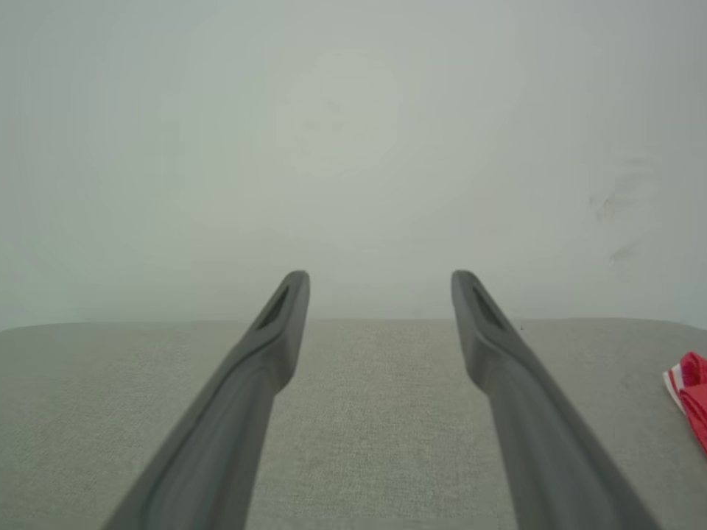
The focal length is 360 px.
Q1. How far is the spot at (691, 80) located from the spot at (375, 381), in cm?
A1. 60.4cm.

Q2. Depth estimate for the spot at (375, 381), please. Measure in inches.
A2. 13.9in.

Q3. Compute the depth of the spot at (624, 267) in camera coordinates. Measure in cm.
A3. 57.4cm.

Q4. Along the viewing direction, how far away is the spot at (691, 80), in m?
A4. 0.463m.

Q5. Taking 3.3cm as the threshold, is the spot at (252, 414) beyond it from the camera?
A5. Yes.

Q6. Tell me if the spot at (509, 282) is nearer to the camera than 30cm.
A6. No.

